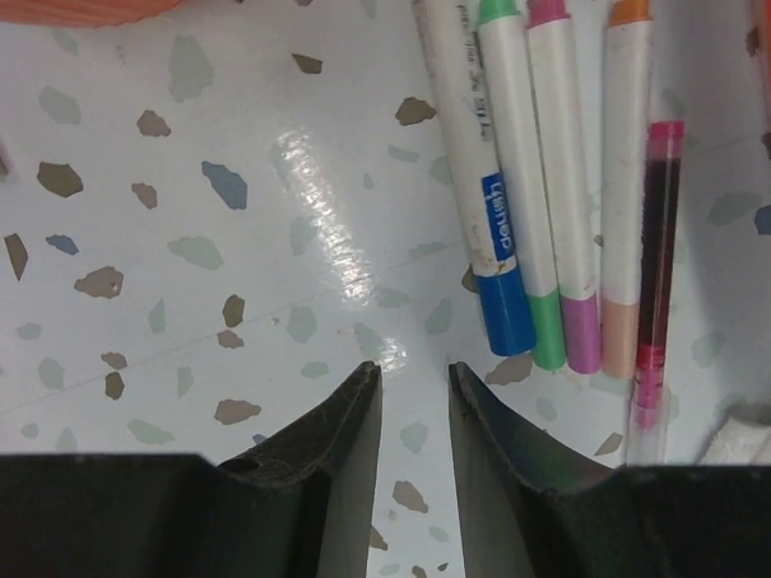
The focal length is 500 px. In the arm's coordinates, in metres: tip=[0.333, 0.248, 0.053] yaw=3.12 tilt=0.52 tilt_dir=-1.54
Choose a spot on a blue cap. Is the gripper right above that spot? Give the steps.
Blue cap: at (505, 306)
Spot straight below the gripper: (417, 320)
Error right in the image ~ 0.031 m
Error up in the image ~ 0.011 m
Image right, in the arm's axes = (cos(yaw), sin(yaw)) = (cos(3.12), sin(3.12)) = (-1.000, 0.022)
Image up, in the arm's axes = (-sin(yaw), cos(yaw)) = (-0.022, -1.000)
Move = error right * image right + error up * image up = 0.031 * (-1.000, 0.022) + 0.011 * (-0.022, -1.000) = (-0.031, -0.010) m
New position = tip + move = (0.333, 0.248) + (-0.031, -0.010) = (0.302, 0.238) m
Distance to move = sqrt((-0.031)**2 + (-0.010)**2) = 0.033 m
Lined up (within 0.02 m)? 0.033 >= 0.02, so no
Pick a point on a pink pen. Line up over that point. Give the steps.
Pink pen: at (551, 35)
Spot straight below the gripper: (417, 320)
Error right in the image ~ 0.039 m
Error up in the image ~ 0.094 m
Image right, in the arm's axes = (cos(yaw), sin(yaw)) = (cos(3.12), sin(3.12)) = (-1.000, 0.022)
Image up, in the arm's axes = (-sin(yaw), cos(yaw)) = (-0.022, -1.000)
Move = error right * image right + error up * image up = 0.039 * (-1.000, 0.022) + 0.094 * (-0.022, -1.000) = (-0.041, -0.093) m
New position = tip + move = (0.333, 0.248) + (-0.041, -0.093) = (0.292, 0.155) m
Distance to move = sqrt((-0.041)**2 + (-0.093)**2) = 0.102 m
Lined up before moving (within 0.02 m)? 0.102 >= 0.02, so no
